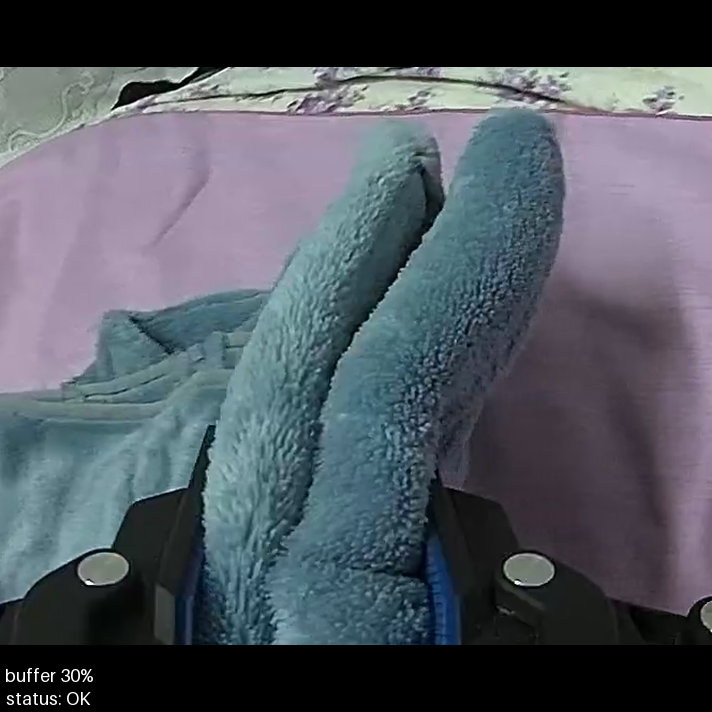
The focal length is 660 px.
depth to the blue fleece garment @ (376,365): 0.110 metres
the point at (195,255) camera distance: 0.396 metres
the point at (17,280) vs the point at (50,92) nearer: The point at (17,280)
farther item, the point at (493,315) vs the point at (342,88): The point at (342,88)
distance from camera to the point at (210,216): 0.414 metres
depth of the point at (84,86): 0.632 metres
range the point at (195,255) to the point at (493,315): 0.306 metres
